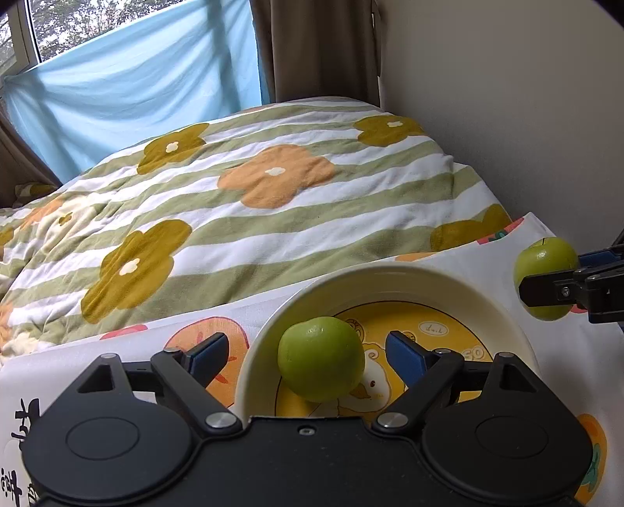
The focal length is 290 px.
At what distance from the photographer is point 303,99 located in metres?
1.055

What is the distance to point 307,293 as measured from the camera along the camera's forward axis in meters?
0.204

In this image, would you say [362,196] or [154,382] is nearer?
[154,382]

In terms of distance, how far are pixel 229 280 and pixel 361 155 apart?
0.486 meters

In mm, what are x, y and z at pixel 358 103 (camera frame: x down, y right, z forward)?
(-666, 204, 1011)

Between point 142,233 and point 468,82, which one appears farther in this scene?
point 468,82

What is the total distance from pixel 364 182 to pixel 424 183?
0.461ft

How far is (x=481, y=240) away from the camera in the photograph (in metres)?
0.268

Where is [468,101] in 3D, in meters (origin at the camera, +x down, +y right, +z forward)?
(-0.529, 0.507, 0.691)

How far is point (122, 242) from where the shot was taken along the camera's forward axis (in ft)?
2.005

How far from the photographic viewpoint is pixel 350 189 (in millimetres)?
632

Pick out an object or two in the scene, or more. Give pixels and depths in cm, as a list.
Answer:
- green round fruit (320, 358): 15.5 cm
- white fruit-print cloth (242, 312): 23.9 cm
- striped flower quilt (254, 187): 66.1 cm
- cream bowl (390, 279): 21.5 cm

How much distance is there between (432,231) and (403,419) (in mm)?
517

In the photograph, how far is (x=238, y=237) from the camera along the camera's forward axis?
557 millimetres

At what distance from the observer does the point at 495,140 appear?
66.7 cm

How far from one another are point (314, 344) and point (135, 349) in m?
0.173

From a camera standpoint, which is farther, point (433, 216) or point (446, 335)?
point (433, 216)

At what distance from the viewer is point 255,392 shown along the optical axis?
0.166m
